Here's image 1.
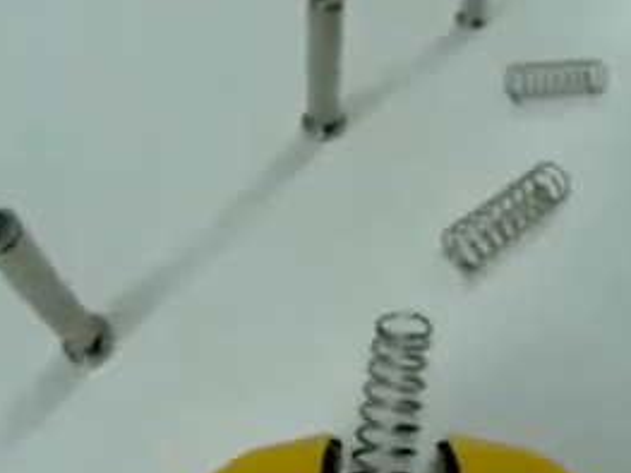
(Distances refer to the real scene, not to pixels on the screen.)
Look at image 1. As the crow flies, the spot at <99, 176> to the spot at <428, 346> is 13.4 centimeters.
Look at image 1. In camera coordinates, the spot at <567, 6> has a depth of 26.5 centimeters.
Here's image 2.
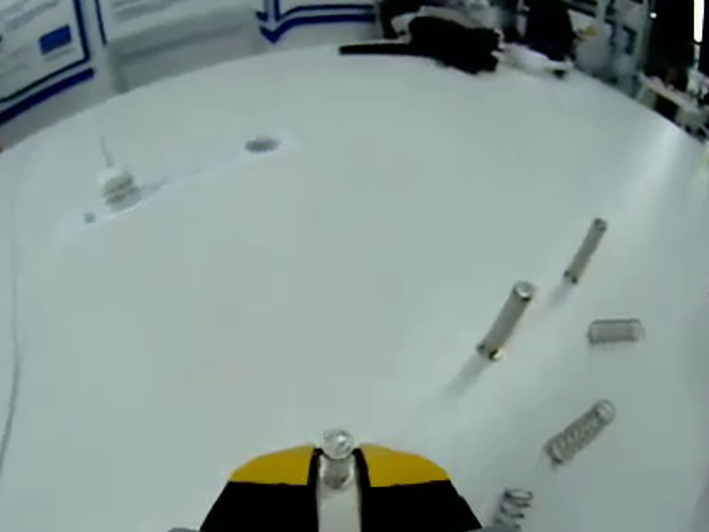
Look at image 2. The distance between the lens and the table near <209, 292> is 23.0 centimeters.
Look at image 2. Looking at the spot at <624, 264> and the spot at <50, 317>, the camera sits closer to the spot at <50, 317>.
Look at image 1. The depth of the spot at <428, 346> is 14.2 centimeters.
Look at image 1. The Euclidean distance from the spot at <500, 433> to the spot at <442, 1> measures 23.2 centimeters.
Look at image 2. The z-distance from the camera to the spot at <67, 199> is 31.9 centimeters.
